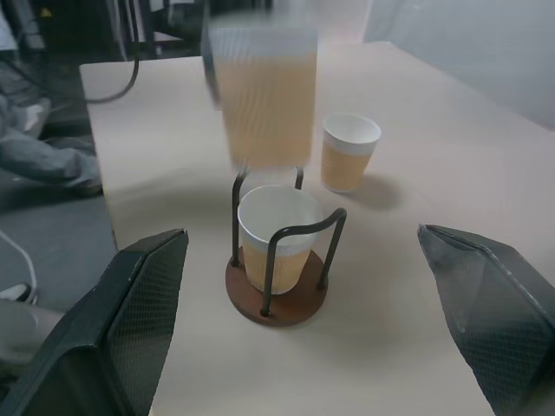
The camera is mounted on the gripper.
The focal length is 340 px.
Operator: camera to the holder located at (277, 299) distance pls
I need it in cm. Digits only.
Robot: 32.2
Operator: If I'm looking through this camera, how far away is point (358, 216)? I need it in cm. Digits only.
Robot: 42.6
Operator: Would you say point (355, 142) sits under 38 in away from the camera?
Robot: Yep
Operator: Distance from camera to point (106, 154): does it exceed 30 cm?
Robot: Yep
